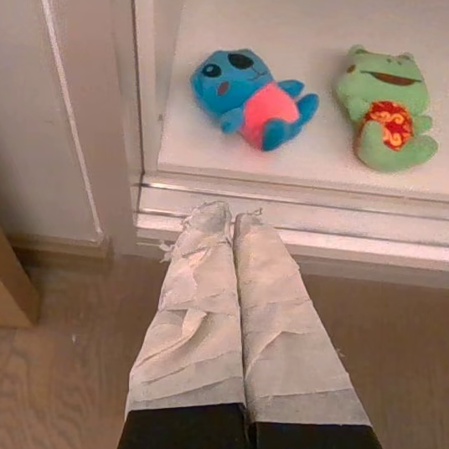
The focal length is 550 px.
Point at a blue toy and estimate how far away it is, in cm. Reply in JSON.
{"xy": [254, 108], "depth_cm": 74.4}
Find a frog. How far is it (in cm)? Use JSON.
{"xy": [380, 87], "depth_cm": 75.8}
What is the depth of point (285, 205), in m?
0.778
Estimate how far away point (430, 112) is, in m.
0.837
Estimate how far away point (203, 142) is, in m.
0.805
